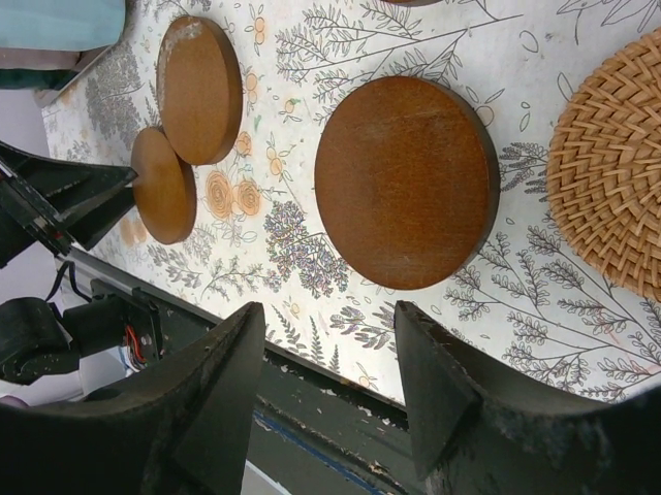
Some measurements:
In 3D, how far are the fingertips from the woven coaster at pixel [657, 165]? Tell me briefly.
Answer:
Something like 0.124 m.
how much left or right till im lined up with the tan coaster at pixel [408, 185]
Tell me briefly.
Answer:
Best guess: 0.039 m right.
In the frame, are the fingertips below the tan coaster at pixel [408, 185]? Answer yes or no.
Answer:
Yes.
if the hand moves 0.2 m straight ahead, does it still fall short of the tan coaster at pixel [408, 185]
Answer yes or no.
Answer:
no
